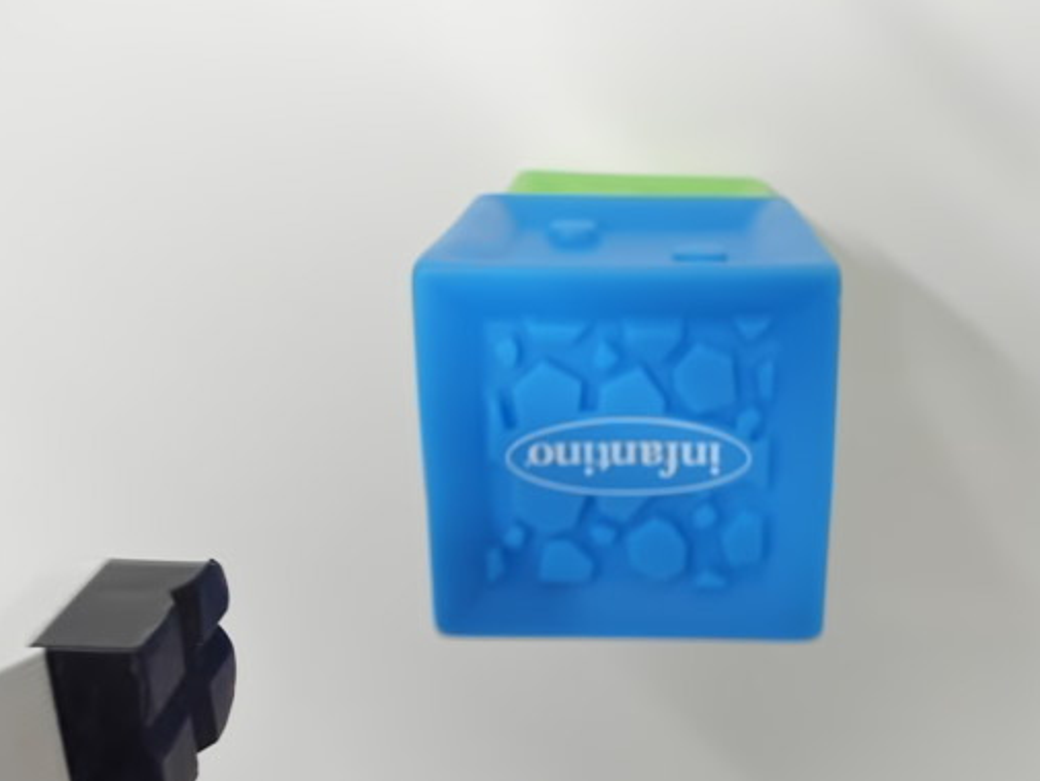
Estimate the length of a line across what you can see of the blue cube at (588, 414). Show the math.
Actual span: about 5.3 cm
Edges: (422, 412), (833, 418)
Apparent span = sqrt((833 - 422)^2 + (418 - 412)^2) = 411 px
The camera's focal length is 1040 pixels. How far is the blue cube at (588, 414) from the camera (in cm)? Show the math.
Distance from the camera = focal length * actual span / apparent span = 1040 * 5.3 / 411 = 13.4 cm
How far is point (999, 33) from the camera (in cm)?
21.9
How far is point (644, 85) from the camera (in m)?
0.22
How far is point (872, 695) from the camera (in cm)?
26.3
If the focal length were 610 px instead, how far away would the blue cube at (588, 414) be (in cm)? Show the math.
Distance from the camera = focal length * actual span / apparent span = 610 * 5.3 / 411 = 7.9 cm
